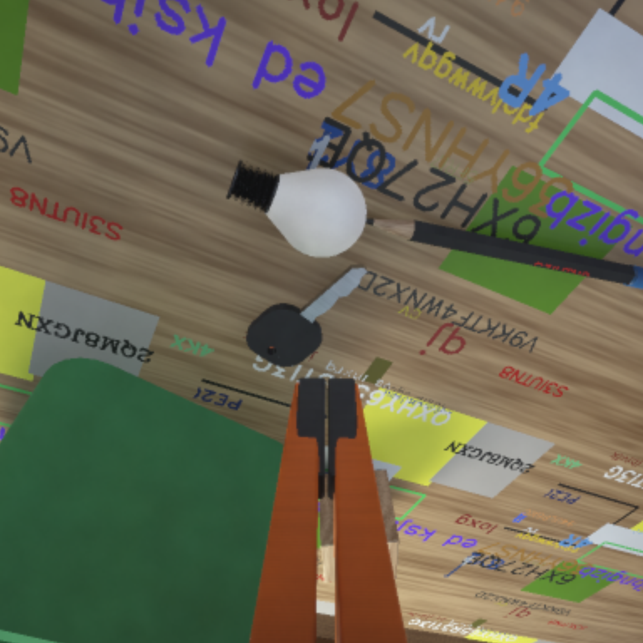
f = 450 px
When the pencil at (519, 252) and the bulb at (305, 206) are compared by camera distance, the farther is the pencil.
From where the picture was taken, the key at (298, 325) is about 17cm away.
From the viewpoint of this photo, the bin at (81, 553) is 14cm away.
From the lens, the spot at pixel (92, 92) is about 12cm away.
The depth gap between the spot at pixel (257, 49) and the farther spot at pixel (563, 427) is 11cm.
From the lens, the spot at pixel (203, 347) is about 18cm away.
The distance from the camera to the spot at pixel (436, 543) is 28cm.
